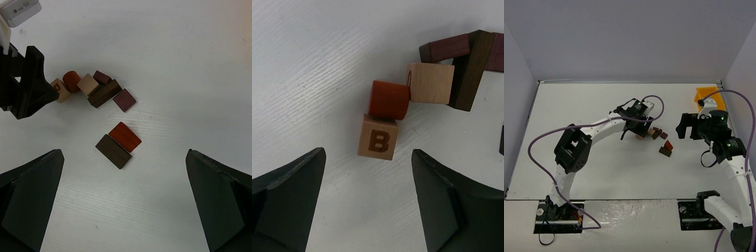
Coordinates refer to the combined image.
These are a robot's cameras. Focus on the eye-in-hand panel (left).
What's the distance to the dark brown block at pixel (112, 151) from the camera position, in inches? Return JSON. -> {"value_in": 13.8}
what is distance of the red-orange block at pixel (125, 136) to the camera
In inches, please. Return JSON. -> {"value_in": 13.5}
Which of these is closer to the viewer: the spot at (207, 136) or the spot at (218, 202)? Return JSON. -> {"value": "spot at (218, 202)"}
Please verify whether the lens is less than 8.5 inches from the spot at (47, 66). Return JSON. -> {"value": false}
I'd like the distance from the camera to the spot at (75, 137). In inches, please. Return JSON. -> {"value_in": 15.0}
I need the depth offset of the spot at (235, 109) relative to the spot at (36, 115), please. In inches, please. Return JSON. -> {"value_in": -2.5}
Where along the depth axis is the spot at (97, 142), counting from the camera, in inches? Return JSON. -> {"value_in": 14.7}
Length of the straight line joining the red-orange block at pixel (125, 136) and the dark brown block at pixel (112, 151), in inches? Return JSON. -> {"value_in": 1.4}
